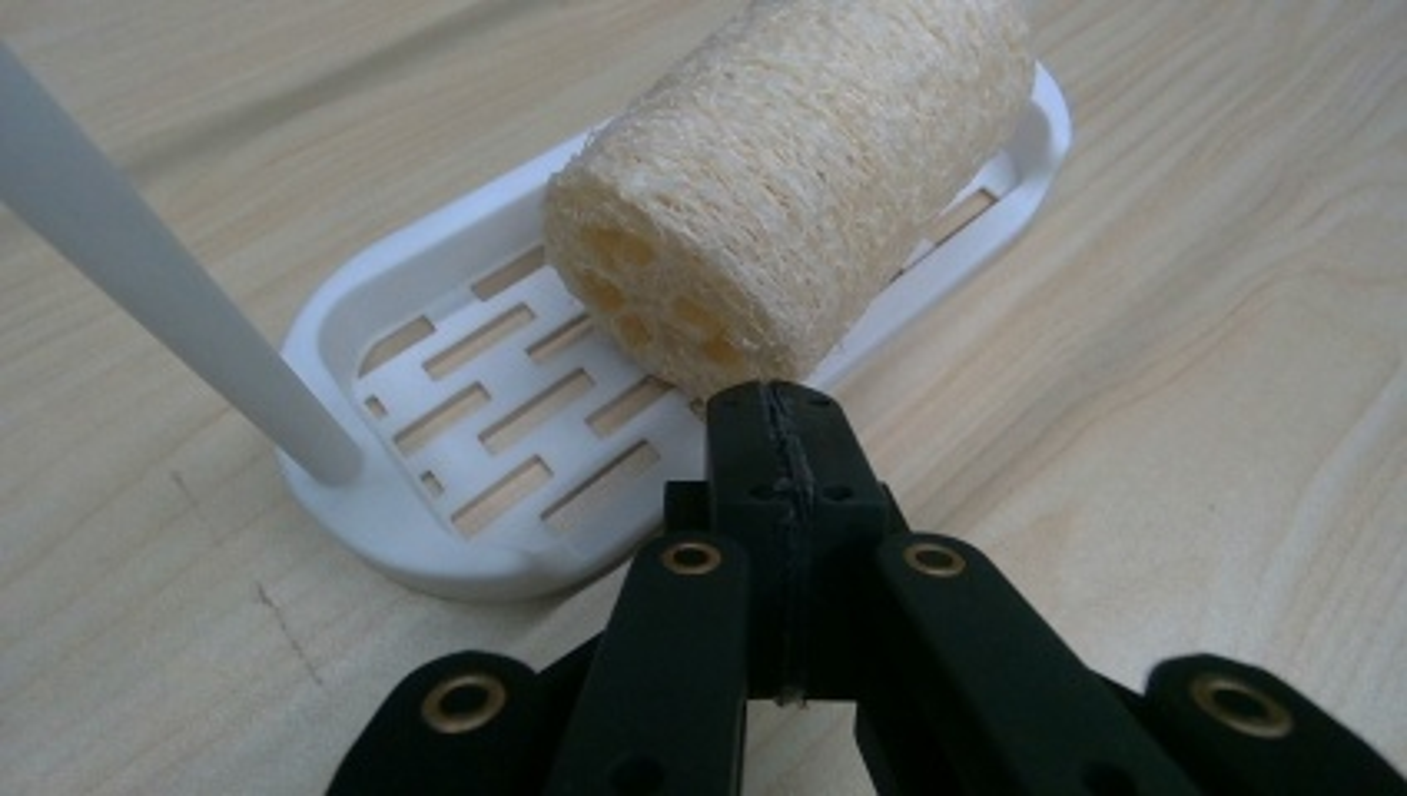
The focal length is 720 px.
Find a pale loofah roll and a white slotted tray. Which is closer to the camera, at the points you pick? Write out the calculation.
Pale loofah roll: at (741, 207), depth ≈ 9.8 cm
White slotted tray: at (499, 499), depth ≈ 11.9 cm
Comparison: 9.8 < 11.9
Closer to the camera: pale loofah roll
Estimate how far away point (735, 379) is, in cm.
9.8
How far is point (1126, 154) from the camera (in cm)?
16.9
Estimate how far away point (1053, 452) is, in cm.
13.1
